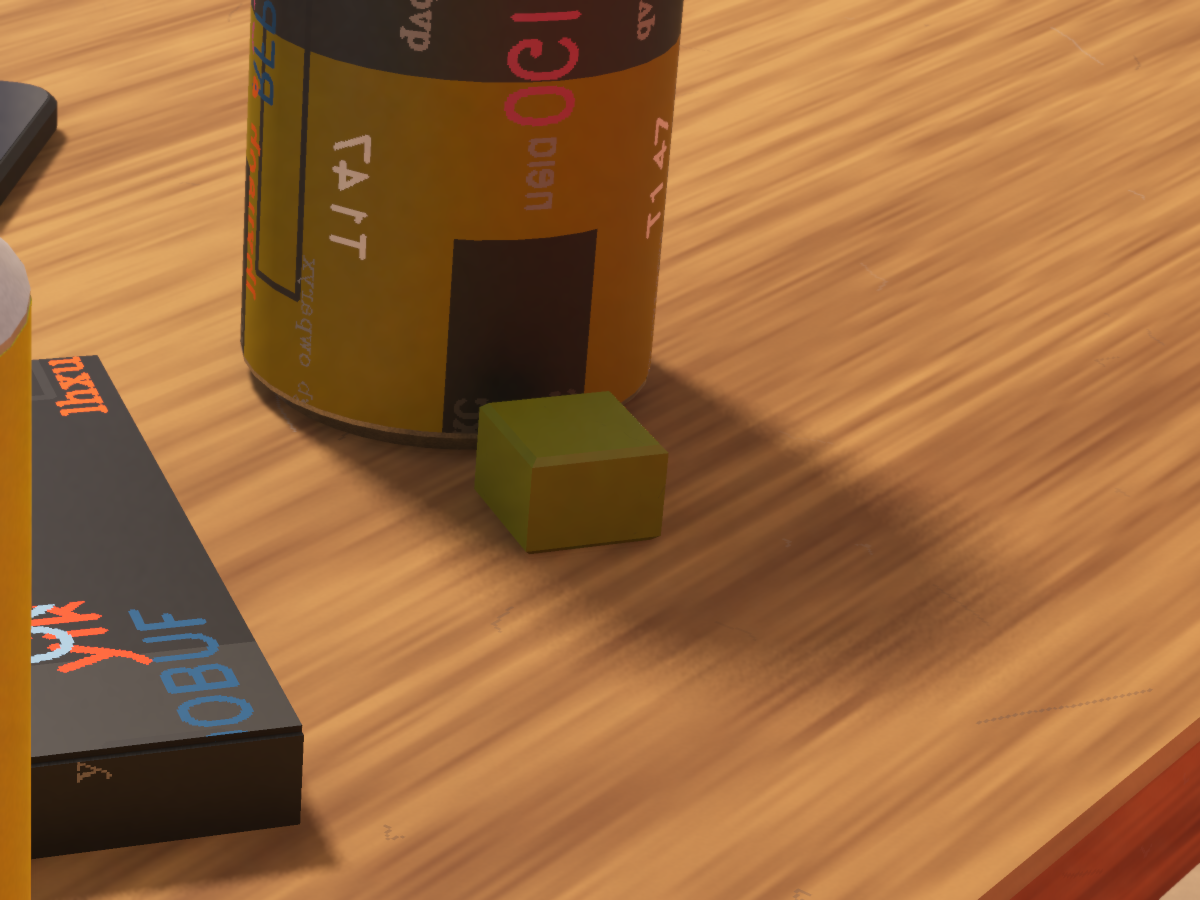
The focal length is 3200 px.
Looking at this photo, what's the depth of the block at (570, 472)? Answer in m. Reply in plain English.

It's roughly 0.514 m from the lens.

the camera and the spot at pixel (400, 601) less than 0.2 m apart?

no

which one closer to camera, the spot at pixel (818, 598) or the spot at pixel (213, 771)? Reply in plain English.

The spot at pixel (213, 771) is closer to the camera.

In this picture, how far from the camera is the spot at pixel (934, 449)? Answer in m. Reply in plain English.

About 0.568 m.

How far is the spot at pixel (629, 353) from where the picture was taken? Answer in m. Reply in plain English.

Its depth is about 0.561 m.

What's the distance from my viewpoint to the spot at pixel (1, 192)? Answer in m. Reply in plain English.

Looks like 0.634 m.

How much distance separates the camera from the spot at pixel (493, 376)? Answer in m. Reply in plain English.

The depth is 0.543 m.

What is the Euclidean distance between the block at (570, 472) and the spot at pixel (400, 601)? Answer in m. Reply in plain English.

That's roughly 0.036 m.

